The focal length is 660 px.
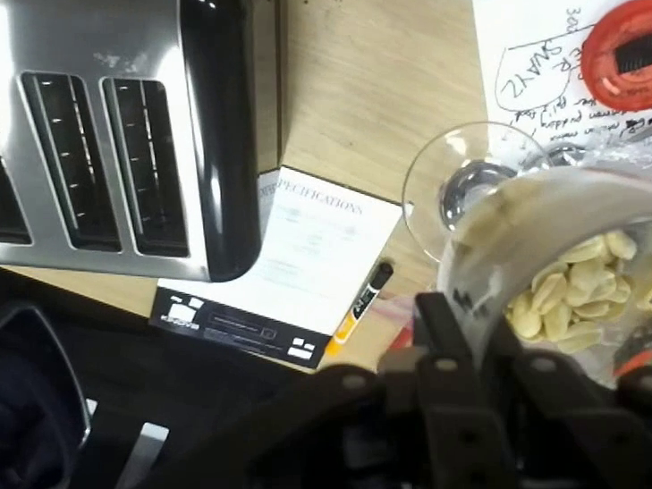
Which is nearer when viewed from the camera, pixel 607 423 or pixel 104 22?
pixel 607 423

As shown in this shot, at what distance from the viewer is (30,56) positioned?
38.0cm

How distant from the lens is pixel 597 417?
10.2cm

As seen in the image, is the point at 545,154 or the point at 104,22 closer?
the point at 104,22

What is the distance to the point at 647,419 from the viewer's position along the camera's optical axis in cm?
11.4

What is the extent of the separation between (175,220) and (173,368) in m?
1.43

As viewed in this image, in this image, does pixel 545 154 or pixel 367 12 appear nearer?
pixel 367 12

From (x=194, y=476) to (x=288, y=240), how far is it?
0.60 meters

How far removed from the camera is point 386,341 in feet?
2.55

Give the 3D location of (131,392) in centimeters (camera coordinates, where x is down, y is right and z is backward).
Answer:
(42.4, -55.4, -187.7)

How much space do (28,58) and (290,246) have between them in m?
0.36

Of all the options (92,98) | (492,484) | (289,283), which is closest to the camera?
(492,484)

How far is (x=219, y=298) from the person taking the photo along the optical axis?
0.76 meters

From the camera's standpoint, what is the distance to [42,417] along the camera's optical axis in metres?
1.48

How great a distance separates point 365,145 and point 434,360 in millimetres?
498

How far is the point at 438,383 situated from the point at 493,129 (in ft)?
1.66

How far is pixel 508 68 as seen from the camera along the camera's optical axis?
0.55 meters

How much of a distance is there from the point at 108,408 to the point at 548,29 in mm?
1744

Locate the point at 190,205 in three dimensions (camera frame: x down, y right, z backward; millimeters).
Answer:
(-26, -90, -443)

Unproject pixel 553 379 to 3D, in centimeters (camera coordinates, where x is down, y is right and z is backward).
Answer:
(2.5, 4.3, -12.1)

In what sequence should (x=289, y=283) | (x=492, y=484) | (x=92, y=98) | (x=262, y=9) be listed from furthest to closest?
(x=289, y=283)
(x=262, y=9)
(x=92, y=98)
(x=492, y=484)

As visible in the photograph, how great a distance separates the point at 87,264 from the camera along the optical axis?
0.49 m

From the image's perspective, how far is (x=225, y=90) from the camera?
0.39 metres
